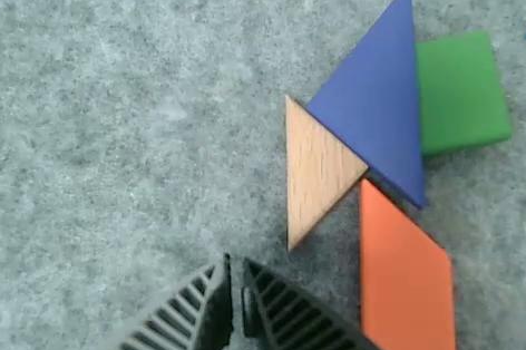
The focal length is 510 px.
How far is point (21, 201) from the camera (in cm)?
14.2
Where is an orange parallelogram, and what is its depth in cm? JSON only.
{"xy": [408, 292], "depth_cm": 12.8}
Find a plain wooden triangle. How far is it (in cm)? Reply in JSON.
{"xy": [319, 168], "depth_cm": 13.5}
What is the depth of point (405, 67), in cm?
13.5
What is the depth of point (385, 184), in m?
0.14
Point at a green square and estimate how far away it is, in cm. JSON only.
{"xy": [463, 94], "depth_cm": 14.3}
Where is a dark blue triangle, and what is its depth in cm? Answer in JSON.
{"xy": [380, 96], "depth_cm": 13.6}
